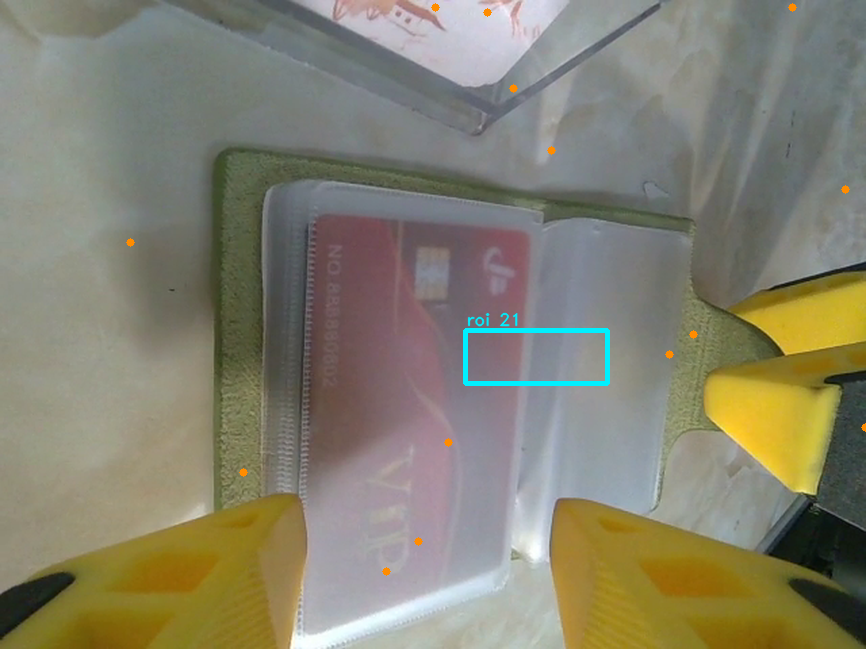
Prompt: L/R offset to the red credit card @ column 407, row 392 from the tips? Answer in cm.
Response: left by 0.4 centimetres

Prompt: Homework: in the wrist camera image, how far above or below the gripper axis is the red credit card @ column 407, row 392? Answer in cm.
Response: up by 1.1 centimetres

